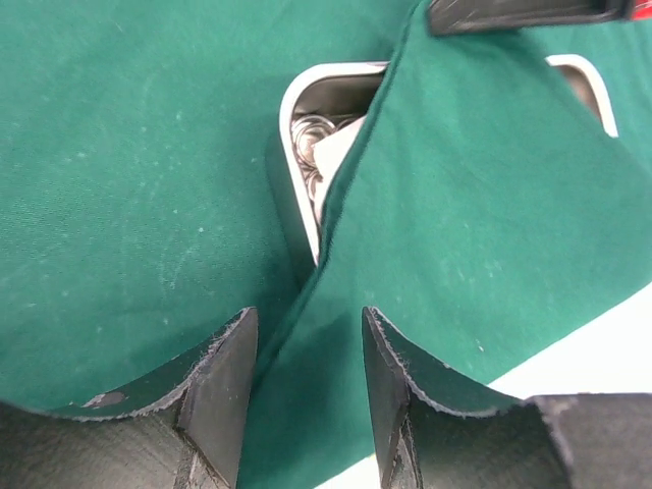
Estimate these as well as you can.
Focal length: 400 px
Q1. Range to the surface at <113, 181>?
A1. 0.165 m, roughly.

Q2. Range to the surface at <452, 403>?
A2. 0.065 m, roughly.

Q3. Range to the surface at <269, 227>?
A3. 0.193 m, roughly.

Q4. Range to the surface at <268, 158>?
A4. 0.196 m, roughly.

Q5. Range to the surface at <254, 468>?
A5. 0.150 m, roughly.

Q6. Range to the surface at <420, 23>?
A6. 0.197 m, roughly.

